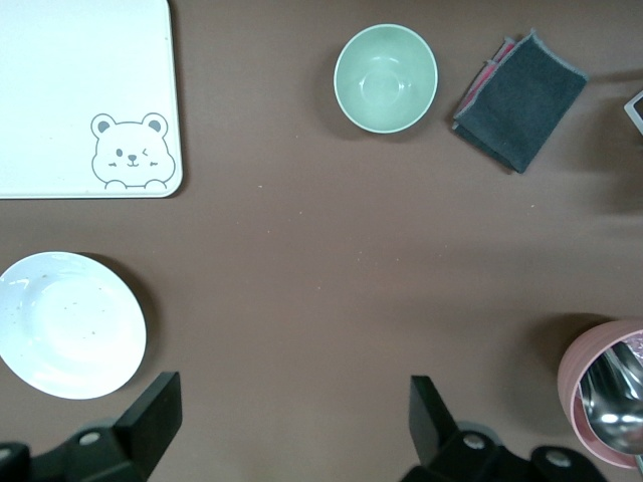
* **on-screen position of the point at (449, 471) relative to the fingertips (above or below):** below
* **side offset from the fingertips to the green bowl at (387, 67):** right 4 inches
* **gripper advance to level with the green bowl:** 14 inches
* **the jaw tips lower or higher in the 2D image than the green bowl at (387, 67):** lower
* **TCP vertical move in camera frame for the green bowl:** up
